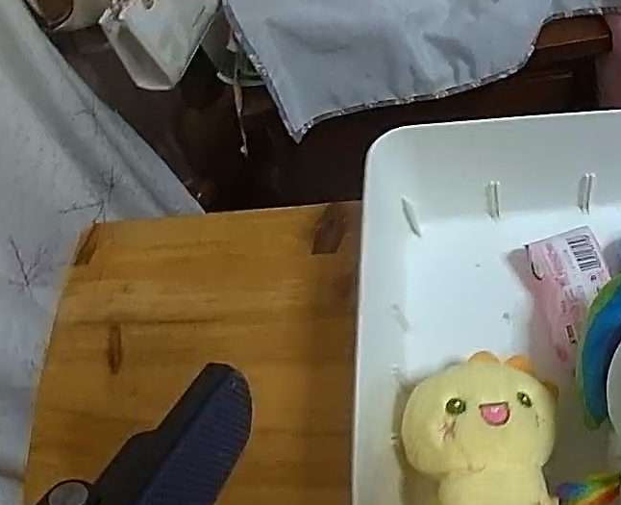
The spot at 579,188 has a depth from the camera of 33.7 cm.
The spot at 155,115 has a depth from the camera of 109.2 cm.
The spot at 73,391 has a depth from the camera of 40.3 cm.
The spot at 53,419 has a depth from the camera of 39.6 cm.
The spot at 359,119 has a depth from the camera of 79.9 cm.
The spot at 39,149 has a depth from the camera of 57.8 cm.
